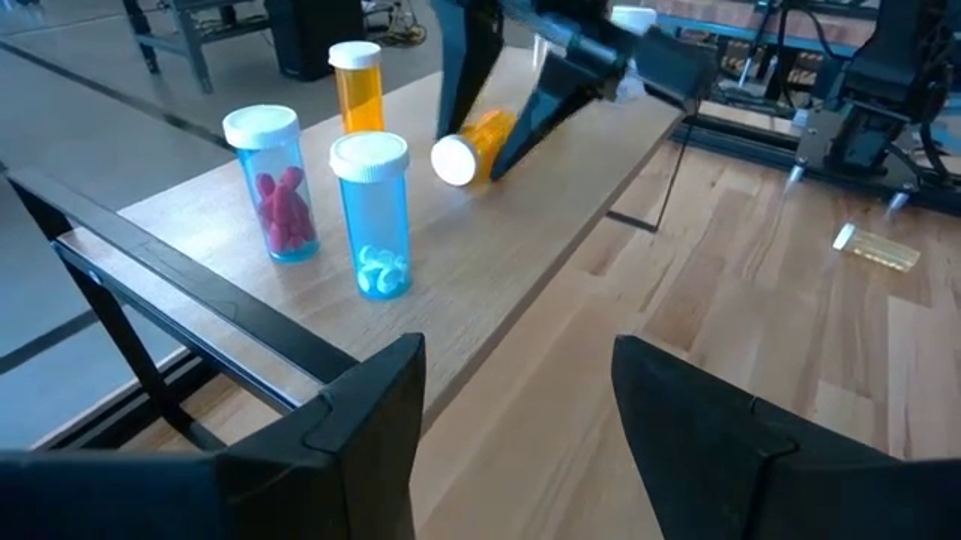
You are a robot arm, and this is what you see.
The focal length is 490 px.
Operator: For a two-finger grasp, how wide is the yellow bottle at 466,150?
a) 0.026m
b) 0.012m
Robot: a) 0.026m
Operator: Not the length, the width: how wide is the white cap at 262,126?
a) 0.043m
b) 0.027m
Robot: b) 0.027m
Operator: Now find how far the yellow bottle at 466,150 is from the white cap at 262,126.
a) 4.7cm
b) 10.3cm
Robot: b) 10.3cm
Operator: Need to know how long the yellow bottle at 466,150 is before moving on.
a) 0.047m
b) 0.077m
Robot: a) 0.047m
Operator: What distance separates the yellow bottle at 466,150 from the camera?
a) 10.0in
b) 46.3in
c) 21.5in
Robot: a) 10.0in
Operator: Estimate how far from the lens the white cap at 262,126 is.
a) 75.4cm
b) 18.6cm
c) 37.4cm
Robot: b) 18.6cm
